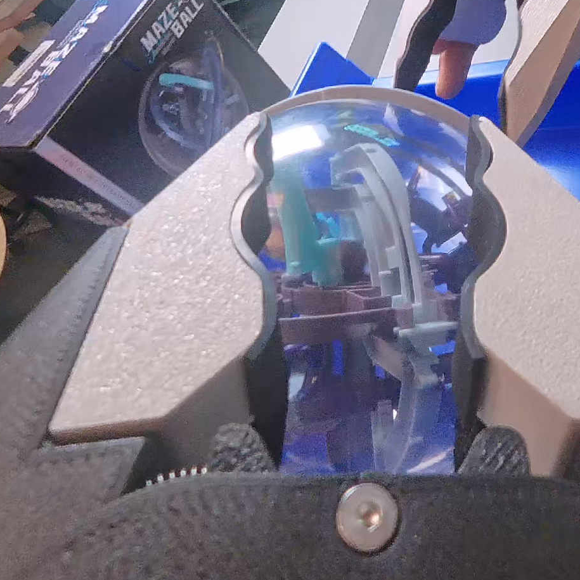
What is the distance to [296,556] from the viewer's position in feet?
0.18

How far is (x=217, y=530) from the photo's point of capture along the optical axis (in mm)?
58

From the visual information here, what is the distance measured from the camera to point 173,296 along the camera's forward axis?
85mm

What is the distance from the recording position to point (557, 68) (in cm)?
15.0

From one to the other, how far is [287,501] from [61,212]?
1.501 feet

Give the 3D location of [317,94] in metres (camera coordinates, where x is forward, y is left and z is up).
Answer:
(0.157, -0.009, 0.065)

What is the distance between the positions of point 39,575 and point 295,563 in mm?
23

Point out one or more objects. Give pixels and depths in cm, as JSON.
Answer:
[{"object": "box", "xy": [105, 87], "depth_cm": 33.2}, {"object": "shiny metal screw", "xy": [367, 516], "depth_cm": 5.9}]

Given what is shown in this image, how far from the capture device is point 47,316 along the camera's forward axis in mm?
85

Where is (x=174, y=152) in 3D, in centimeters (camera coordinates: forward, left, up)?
(38.0, 8.2, 10.6)

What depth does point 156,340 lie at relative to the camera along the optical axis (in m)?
0.08

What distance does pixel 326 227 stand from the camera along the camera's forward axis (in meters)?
0.15

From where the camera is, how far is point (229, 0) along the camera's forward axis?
2.42m
